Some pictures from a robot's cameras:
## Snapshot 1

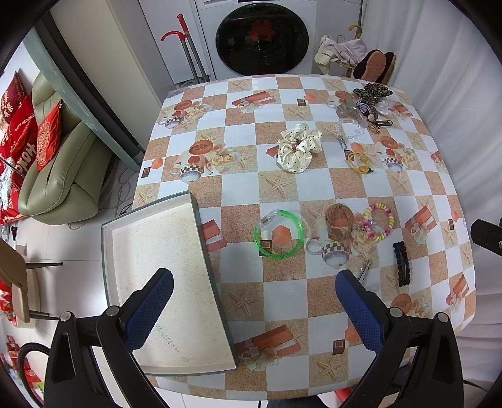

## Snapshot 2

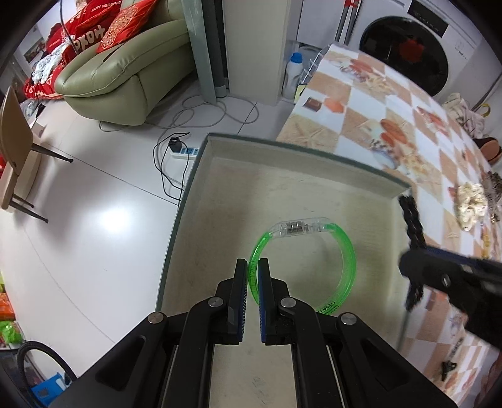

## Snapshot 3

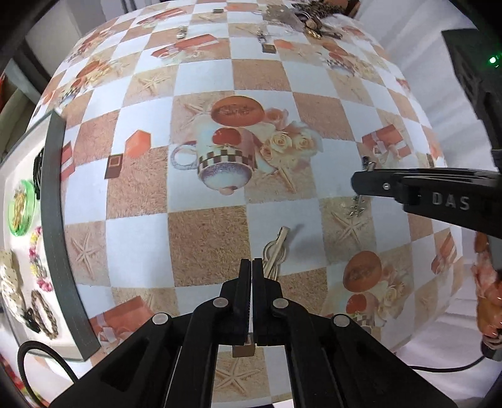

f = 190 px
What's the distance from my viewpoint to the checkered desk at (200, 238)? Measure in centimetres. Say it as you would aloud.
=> fifteen centimetres
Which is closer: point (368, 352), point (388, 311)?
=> point (368, 352)
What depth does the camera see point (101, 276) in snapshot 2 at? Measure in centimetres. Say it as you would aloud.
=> sixty-six centimetres
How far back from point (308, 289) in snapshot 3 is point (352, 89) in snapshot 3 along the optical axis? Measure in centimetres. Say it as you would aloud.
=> five centimetres
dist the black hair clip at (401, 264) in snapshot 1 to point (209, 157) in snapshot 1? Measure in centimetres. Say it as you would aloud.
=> forty-one centimetres
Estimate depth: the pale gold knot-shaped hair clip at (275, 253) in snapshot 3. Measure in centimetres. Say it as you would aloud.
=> sixteen centimetres
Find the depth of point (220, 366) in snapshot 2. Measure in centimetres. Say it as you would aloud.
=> thirteen centimetres
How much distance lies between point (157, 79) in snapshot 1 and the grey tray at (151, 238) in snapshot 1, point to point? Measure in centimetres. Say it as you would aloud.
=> eighty-six centimetres
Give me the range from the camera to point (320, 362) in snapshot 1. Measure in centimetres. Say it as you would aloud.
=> twenty-two centimetres
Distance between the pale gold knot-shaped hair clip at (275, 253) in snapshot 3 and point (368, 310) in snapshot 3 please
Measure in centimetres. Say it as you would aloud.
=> twelve centimetres
